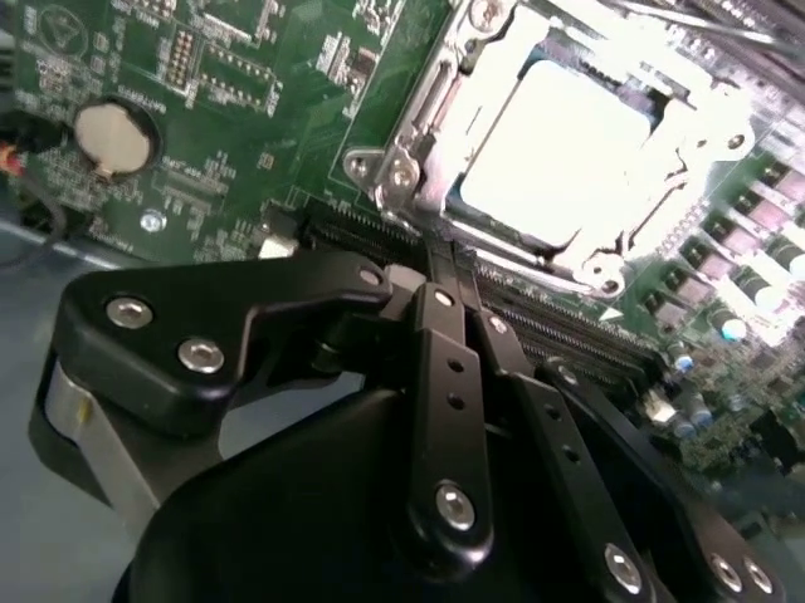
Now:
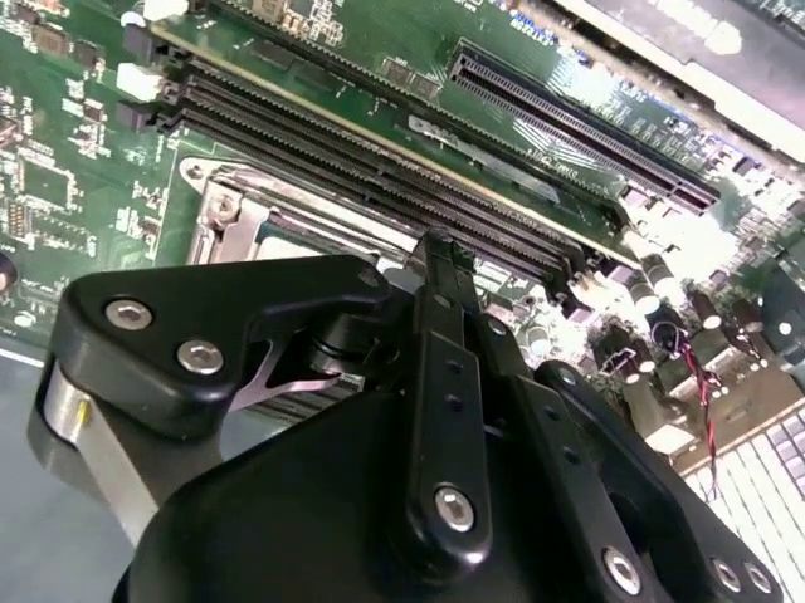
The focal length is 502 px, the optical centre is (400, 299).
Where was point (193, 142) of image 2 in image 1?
out of view
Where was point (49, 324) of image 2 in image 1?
[182, 229]
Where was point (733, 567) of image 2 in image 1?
on the gripper
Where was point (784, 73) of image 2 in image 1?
out of view
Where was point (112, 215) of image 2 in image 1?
[316, 45]
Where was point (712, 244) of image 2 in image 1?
out of view
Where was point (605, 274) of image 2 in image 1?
out of view
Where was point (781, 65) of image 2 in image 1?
out of view
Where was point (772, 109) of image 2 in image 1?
out of view
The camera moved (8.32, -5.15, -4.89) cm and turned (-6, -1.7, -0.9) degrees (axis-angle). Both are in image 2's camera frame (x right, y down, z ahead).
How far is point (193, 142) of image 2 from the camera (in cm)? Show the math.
Match in image 1: out of view, so can't triangulate
Estimated depth ≈ 15.5 cm
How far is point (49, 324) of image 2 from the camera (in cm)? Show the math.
Match in image 1: (182, 229)
Lens distortion: small
Corrected for the turn = (182, 229) rotated by (6, 1.7, 0.9) degrees = (197, 172)
Parallax in y = 172 - 324 = -152 px
Pixels from centre = 172 - 299 = -127 px
Depth = (focal length * move down - pixels from centre * move ahead) / parallax = (502 * (-5.15) - (-127) * (-4.89)) / (-152) = (-2585.3 - 621.03) / (-152) = -3206.33 / (-152) = 21.1 cm
